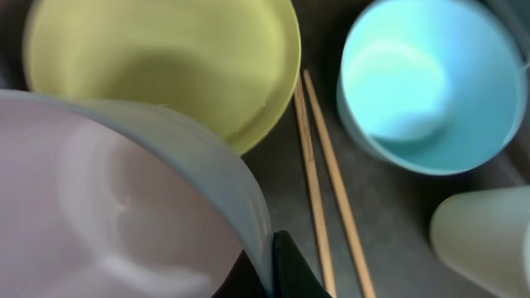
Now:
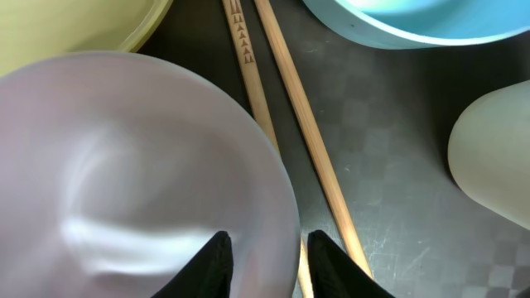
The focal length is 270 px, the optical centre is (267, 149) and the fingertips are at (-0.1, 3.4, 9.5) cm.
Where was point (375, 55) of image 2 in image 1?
[384, 165]
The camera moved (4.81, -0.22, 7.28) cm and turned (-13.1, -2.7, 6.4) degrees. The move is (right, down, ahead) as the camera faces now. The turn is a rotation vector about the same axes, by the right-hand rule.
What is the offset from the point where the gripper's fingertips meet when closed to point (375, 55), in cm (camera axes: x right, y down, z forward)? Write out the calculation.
Match in image 1: (384, 165)
Lens distortion: small
Corrected for the turn = (384, 165) rotated by (13.1, 2.7, -6.4) degrees = (399, 88)
Parallax in y = 88 - 55 = 33 px
Pixels from centre = 88 - 149 = -61 px
Depth = (focal length * move down - pixels from centre * move ahead) / parallax = (270 * (-0.22) - (-61) * 7.28) / 33 = (-59.4 - (-444.08)) / 33 = 384.68 / 33 = 11.7 cm
Right of the camera = (x - centre x) * depth / focal length = (375 - 267) * 11.7 / 270 = 4.7 cm
Down from the camera = (y - centre y) * depth / focal length = (55 - 149) * 11.7 / 270 = -4.1 cm
From the fingertips = (right, down, depth) - fingertips = (4.7, -4.1, 11.7) - (-0.1, 3.4, 9.5) = (4.8, -7.5, 2.2) cm
If I closed now, would that point be between the fingertips? no
